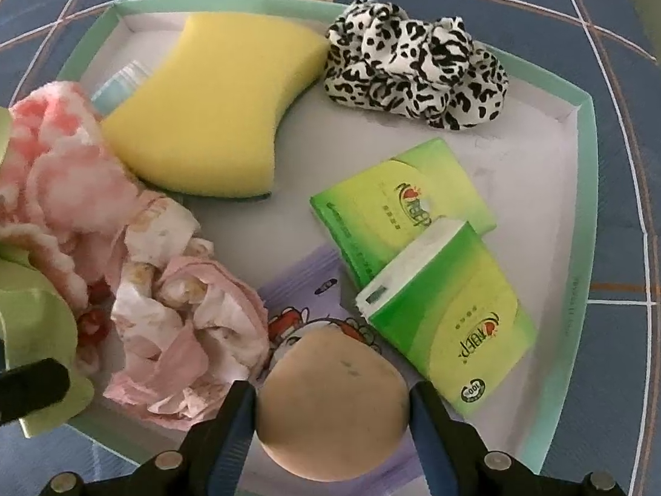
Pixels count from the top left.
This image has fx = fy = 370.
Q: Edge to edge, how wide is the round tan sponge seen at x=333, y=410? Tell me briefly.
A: About 1.9 inches.
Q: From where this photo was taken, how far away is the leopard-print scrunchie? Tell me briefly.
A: Somewhere near 5.0 inches.
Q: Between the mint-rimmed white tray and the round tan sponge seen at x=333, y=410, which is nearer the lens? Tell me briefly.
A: It looks like the round tan sponge is nearer.
